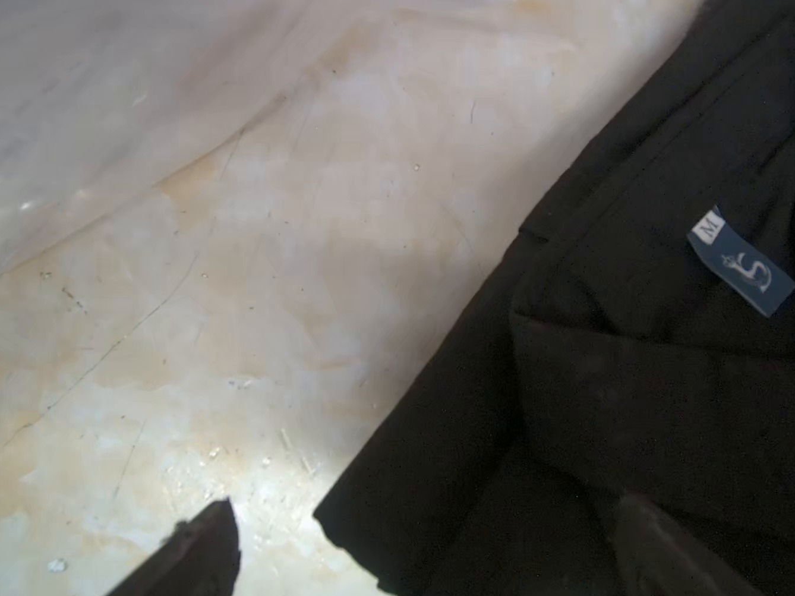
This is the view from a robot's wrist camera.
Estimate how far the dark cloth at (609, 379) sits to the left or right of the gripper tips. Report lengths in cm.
Maybe 5.8 cm right.
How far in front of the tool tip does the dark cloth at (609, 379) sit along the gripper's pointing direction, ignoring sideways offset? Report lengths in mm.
Close to 39 mm.
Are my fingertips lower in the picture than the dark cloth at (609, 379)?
Yes.
